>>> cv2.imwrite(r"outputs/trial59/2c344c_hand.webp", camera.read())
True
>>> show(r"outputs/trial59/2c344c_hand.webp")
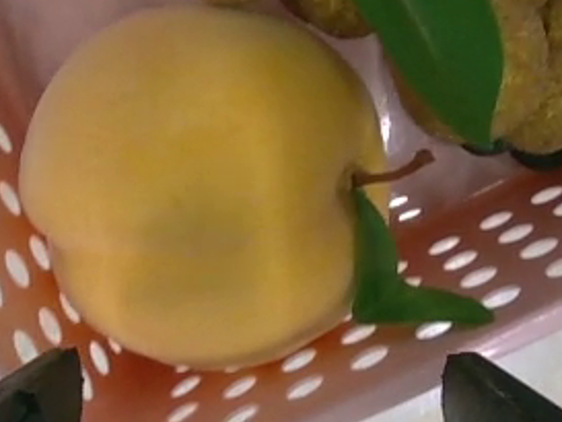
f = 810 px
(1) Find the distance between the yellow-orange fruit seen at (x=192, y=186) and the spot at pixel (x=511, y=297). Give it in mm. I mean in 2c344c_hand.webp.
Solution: 68 mm.
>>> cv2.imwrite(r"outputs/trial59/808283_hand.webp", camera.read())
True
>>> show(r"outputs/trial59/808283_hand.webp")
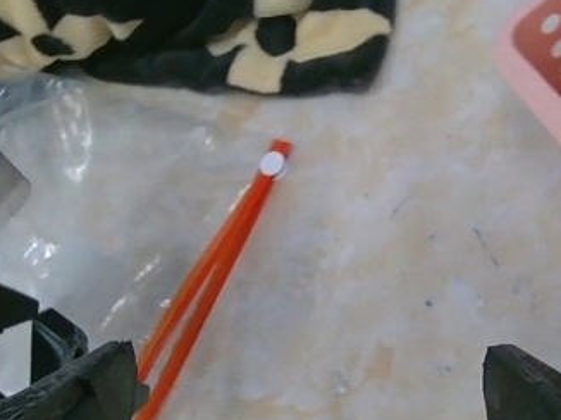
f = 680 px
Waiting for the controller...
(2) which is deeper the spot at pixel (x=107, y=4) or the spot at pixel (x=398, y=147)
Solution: The spot at pixel (x=107, y=4).
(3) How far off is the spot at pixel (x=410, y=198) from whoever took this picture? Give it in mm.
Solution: 357 mm.
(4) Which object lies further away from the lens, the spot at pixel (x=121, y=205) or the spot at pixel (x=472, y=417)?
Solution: The spot at pixel (x=121, y=205).
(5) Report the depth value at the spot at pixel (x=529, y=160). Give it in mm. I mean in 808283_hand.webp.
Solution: 326 mm.
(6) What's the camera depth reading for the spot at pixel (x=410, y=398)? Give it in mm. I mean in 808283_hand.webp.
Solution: 311 mm.
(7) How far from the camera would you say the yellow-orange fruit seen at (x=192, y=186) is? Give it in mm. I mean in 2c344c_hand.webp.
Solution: 151 mm.
